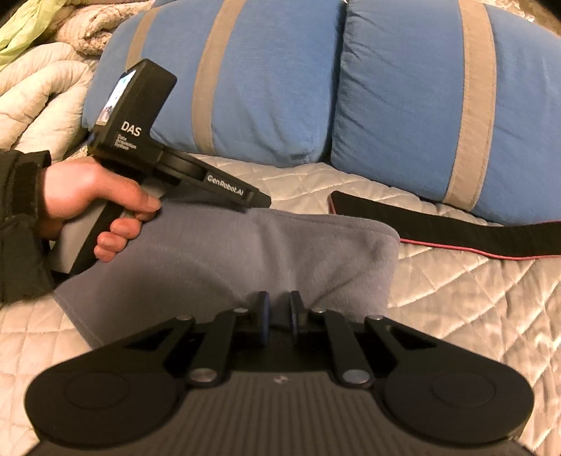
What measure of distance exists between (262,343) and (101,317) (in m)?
0.117

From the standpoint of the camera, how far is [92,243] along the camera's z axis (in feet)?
0.590

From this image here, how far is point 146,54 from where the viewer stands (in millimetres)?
359

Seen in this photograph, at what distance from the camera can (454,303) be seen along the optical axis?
6.85 inches

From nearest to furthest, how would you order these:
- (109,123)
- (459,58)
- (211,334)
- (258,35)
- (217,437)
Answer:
(217,437) < (211,334) < (109,123) < (459,58) < (258,35)

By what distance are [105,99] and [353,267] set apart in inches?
23.27

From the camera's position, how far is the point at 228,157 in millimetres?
395

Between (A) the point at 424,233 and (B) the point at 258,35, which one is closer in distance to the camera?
(A) the point at 424,233

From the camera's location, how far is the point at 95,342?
119mm

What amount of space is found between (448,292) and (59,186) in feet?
1.054

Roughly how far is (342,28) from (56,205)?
419 mm

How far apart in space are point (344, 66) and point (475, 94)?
0.172 meters

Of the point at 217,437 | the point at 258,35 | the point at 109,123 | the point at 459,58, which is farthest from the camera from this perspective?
the point at 258,35

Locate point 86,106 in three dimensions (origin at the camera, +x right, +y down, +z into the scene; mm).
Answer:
(-454, -310, 429)

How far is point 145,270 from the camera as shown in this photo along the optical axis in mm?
160

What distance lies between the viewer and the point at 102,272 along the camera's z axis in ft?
0.561

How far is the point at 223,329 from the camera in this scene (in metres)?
0.080

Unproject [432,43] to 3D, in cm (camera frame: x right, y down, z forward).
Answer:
(18.8, -23.7, 20.7)

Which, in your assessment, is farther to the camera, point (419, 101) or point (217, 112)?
point (217, 112)

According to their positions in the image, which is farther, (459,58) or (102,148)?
(459,58)

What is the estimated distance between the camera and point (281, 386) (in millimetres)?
52

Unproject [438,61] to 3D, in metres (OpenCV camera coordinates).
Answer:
(0.191, -0.209, 0.212)

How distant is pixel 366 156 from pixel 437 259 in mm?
157
